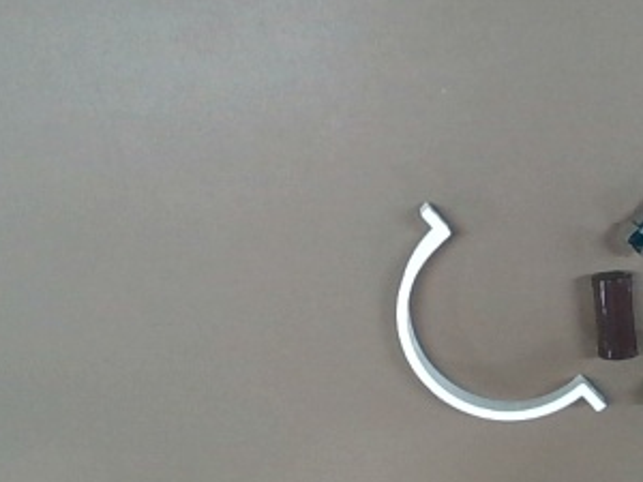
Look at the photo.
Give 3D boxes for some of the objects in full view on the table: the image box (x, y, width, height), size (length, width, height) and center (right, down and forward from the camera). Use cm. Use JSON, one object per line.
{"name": "white curved plastic piece", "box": [397, 204, 210, 218], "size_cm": [19.5, 9.4, 2.4], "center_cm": [11.2, 7.6, 61.1]}

